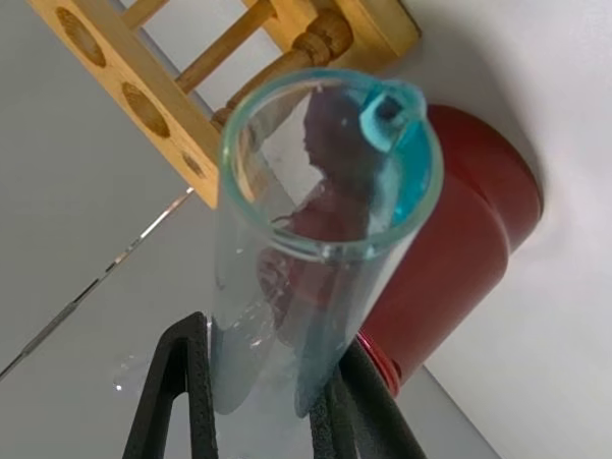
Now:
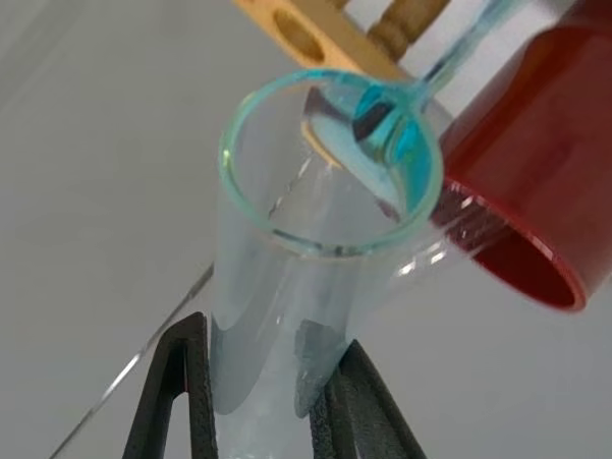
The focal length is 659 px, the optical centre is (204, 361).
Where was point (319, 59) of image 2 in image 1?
[170, 135]
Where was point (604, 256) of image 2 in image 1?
[417, 347]
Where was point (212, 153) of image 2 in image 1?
[64, 209]
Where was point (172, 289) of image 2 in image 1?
[11, 342]
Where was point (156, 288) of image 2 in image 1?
out of view
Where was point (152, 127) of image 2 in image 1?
[3, 176]
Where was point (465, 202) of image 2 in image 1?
hidden
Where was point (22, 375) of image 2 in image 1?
out of view
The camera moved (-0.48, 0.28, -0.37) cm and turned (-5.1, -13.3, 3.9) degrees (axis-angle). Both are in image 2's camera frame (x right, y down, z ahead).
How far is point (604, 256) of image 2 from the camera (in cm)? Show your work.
Same point in image 1: (417, 347)
Lens distortion: small
With the camera's turn undone = (417, 347) rotated by (5.1, 13.3, -3.9) degrees = (602, 261)
Shift in y = 261 - 256 = 5 px, too small to triangulate
Estimated depth ≈ 21.7 cm
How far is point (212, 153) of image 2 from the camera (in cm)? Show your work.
Same point in image 1: (64, 209)
Lens distortion: small
With the camera's turn undone = (64, 209) rotated by (5.1, 13.3, -3.9) degrees = (206, 155)
Shift in x = 206 - 212 = -6 px, too small to triangulate
Estimated depth ≈ 42.4 cm
